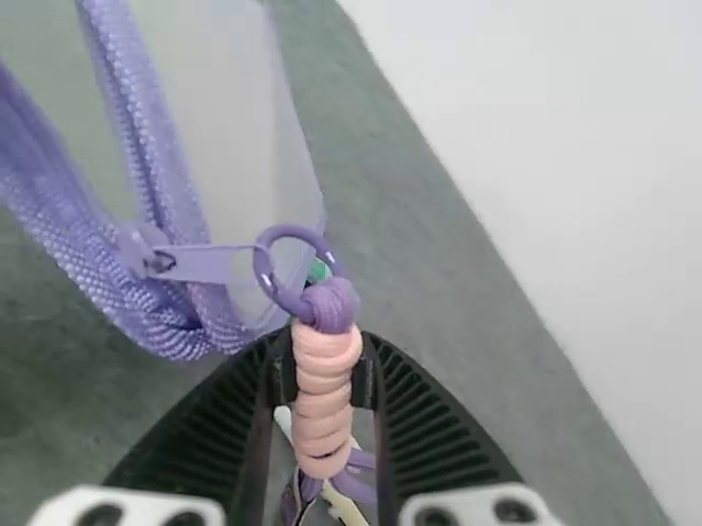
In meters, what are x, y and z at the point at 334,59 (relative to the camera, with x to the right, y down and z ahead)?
(-0.017, -0.205, 0.502)

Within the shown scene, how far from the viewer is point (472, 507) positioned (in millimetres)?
77

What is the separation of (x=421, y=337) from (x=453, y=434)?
329 mm

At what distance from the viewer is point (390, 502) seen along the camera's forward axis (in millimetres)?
80

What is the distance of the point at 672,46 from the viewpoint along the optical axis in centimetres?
35.8

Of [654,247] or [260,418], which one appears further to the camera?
[654,247]

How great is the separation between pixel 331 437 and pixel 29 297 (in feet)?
0.786

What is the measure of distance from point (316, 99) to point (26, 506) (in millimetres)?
374

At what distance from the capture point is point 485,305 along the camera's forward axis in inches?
18.65

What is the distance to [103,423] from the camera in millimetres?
278

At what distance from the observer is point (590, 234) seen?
0.449 meters

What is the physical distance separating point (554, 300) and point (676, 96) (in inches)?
8.28

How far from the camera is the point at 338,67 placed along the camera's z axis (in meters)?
0.502

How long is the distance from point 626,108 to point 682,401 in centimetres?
26.5

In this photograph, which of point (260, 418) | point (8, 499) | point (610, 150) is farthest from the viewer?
point (610, 150)

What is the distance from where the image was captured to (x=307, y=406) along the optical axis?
11.9 centimetres

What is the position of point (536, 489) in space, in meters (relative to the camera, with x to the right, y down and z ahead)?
(0.157, 0.191, 0.417)

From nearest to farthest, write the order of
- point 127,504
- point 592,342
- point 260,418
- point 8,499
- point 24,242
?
point 127,504
point 260,418
point 8,499
point 24,242
point 592,342

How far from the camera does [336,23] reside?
0.528 m

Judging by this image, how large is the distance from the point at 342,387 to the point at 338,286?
2.5 centimetres

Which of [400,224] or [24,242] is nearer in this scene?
[24,242]

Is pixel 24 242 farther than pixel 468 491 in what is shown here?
Yes

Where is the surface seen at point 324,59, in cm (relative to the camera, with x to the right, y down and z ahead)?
(-2.6, -20.2, 49.5)
